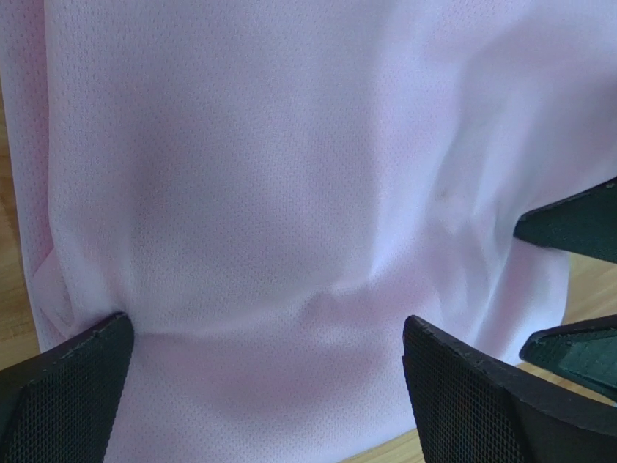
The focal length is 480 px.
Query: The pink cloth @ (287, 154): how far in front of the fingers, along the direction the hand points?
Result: roughly 1.7 in
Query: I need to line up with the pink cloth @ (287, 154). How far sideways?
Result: right by 0.3 in
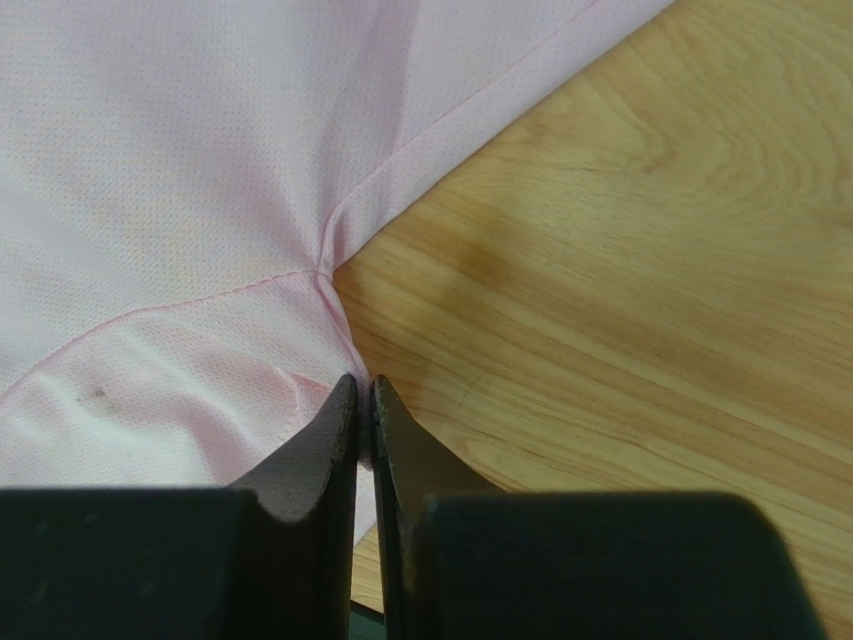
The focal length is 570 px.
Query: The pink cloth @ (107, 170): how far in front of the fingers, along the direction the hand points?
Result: roughly 1.7 in
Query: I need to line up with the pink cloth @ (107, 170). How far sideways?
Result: left by 2.7 in
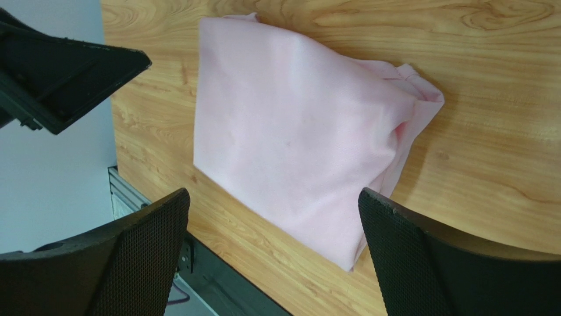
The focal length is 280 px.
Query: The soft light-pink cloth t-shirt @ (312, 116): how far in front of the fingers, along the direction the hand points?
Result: roughly 3.8 in
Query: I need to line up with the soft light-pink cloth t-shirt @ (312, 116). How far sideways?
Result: right by 1.2 in
